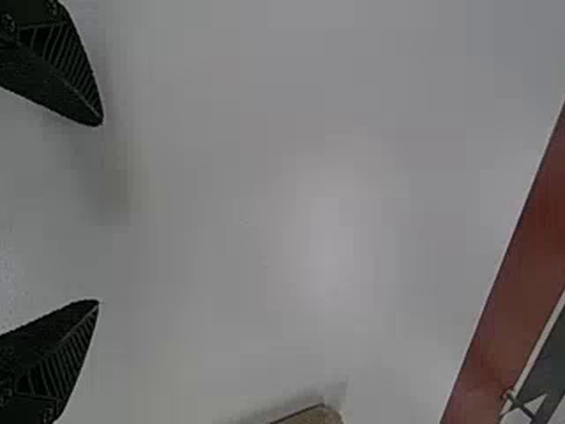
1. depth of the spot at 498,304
2316mm
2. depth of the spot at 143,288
225mm
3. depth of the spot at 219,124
204mm
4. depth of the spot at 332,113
235mm
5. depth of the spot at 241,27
187mm
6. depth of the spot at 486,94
292mm
